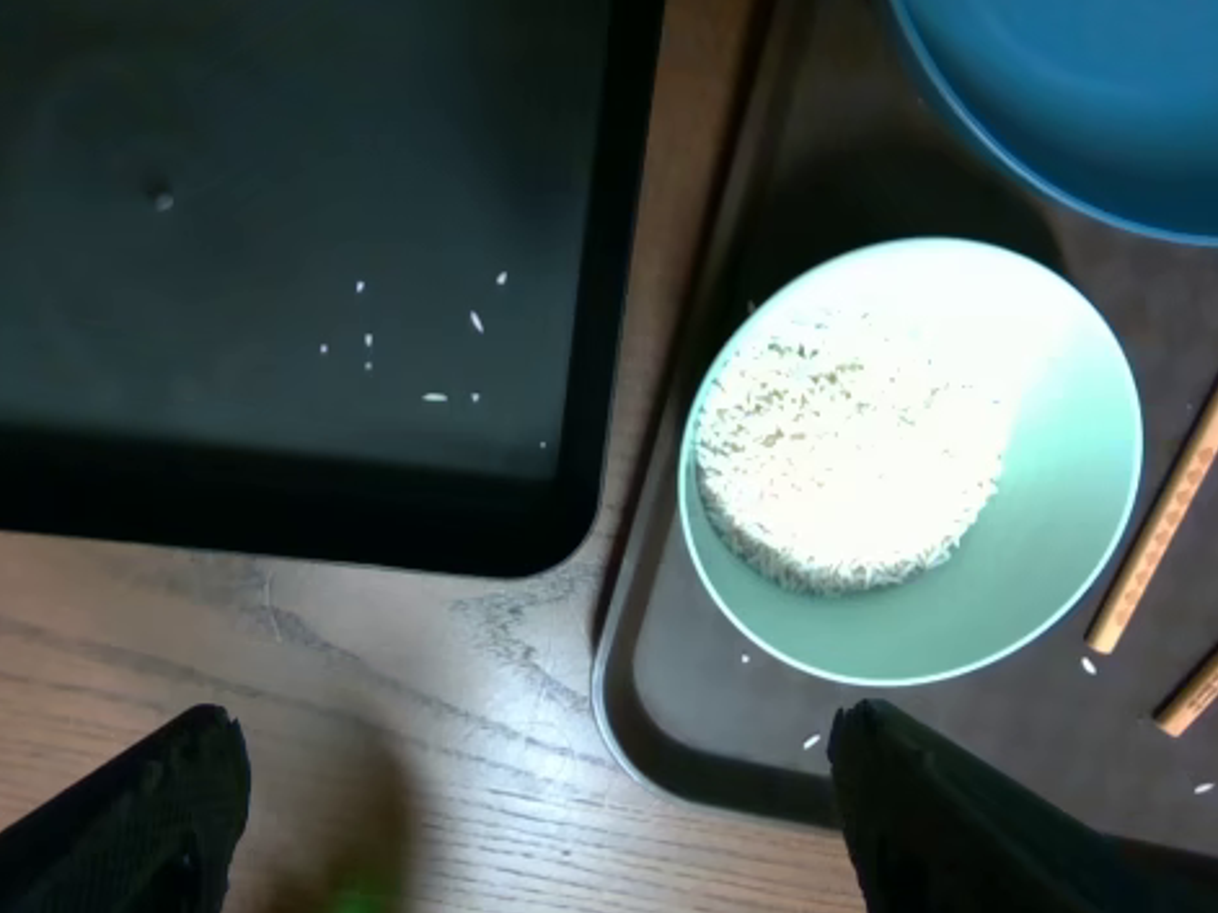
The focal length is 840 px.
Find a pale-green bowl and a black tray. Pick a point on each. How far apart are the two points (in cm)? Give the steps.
Pale-green bowl: pixel (901, 634), depth ≈ 24.5 cm
Black tray: pixel (68, 190), depth ≈ 24.2 cm
Gap in the image plane ≈ 27.5 cm
Depth gap = 24.5 - 24.2 = 0.3 cm
Straight-line distance = √(gap in the image plane² + depth gap²) = √(27.5² + 0.3²) = 27.5 cm
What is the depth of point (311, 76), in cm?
23.5
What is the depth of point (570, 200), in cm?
24.3
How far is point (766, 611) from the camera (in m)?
0.245
